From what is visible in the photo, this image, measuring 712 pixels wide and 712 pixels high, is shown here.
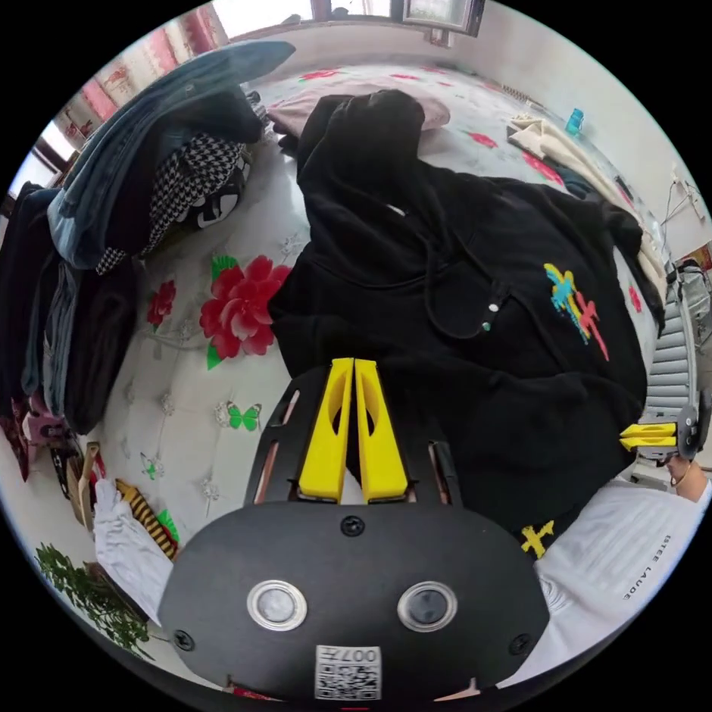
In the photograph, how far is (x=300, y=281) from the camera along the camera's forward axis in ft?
0.82

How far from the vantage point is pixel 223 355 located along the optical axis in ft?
0.87

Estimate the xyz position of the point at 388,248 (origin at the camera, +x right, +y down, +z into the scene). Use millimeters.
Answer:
(40, -134, 244)

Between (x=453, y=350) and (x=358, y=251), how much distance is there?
16.4cm

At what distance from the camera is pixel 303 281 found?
24.8cm

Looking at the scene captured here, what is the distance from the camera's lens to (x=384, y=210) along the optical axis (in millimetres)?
244

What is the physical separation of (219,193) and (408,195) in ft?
1.01

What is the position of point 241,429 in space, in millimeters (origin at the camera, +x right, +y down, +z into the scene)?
(-154, 97, 252)

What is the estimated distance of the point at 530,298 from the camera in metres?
0.23

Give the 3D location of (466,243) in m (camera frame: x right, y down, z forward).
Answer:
(0.149, -0.153, 0.244)

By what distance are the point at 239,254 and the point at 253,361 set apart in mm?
175

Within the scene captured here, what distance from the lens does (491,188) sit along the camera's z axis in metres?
0.25

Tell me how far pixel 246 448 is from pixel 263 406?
0.218 ft

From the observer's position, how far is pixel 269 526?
4.3 cm

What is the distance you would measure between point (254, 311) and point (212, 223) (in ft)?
0.74

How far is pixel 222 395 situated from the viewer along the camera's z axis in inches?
10.19

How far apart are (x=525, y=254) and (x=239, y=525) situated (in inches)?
15.76

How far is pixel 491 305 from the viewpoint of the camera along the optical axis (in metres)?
0.23
